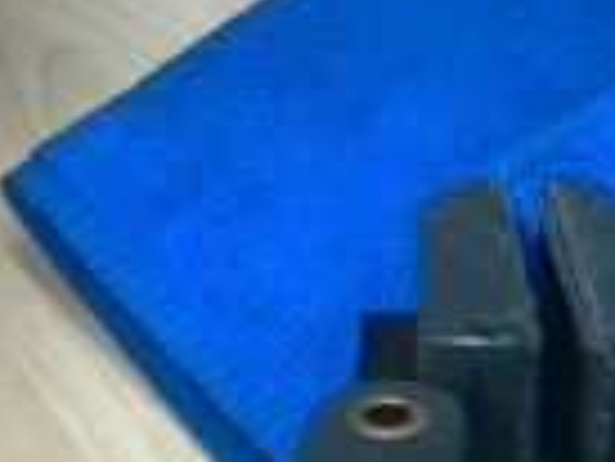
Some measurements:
Tell me the distance from the viewpoint to the point at (554, 222).
Close to 9.5 cm.
6.5 cm — is the point at (469, 284) closer than that to the camera?
no
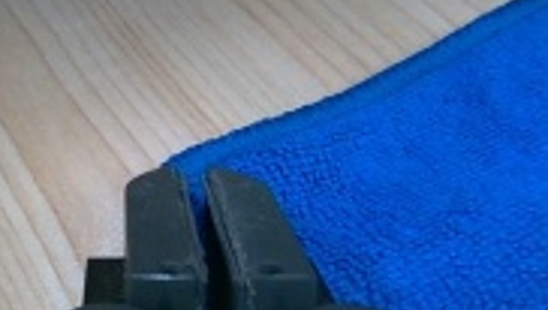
Tell me the distance from the viewpoint to the point at (383, 275).
Close to 11.2 cm.
7 cm — is the point at (516, 206) closer than that to the camera?
no
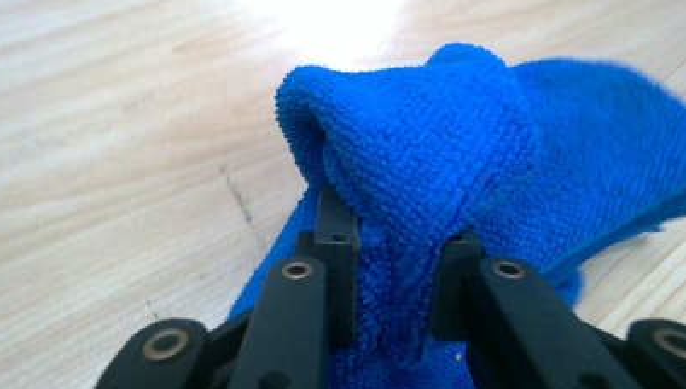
Tell me the distance from the viewpoint to the point at (258, 162).
Close to 15.9 cm.
14 cm — is the point at (381, 354) closer than that to the camera?
yes
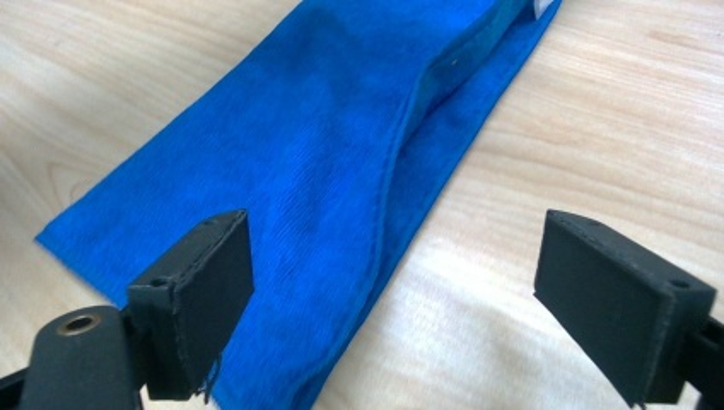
Tell me the distance from the viewpoint to the point at (636, 371).
Close to 6.8 cm.
35 cm — is the point at (23, 91) closer than that to the camera?
yes
